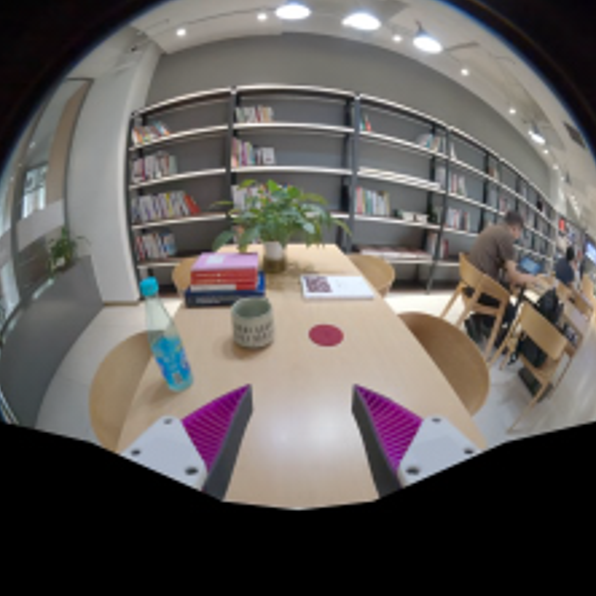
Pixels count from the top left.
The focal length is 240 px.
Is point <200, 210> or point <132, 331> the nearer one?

point <132, 331>

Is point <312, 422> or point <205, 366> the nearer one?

point <312, 422>

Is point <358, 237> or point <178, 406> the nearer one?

point <178, 406>

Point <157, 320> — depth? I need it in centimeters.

34.1

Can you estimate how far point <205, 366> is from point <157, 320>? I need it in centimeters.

17.6

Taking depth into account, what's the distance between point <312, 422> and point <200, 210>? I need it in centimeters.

219.7

